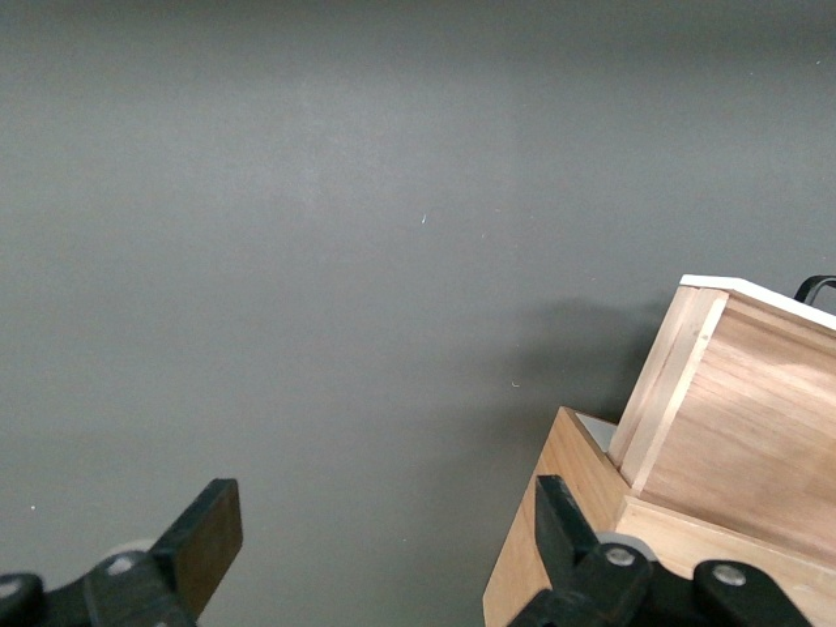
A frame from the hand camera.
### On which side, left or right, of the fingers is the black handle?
right

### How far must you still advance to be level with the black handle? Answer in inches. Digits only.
9.1

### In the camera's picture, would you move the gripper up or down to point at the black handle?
up

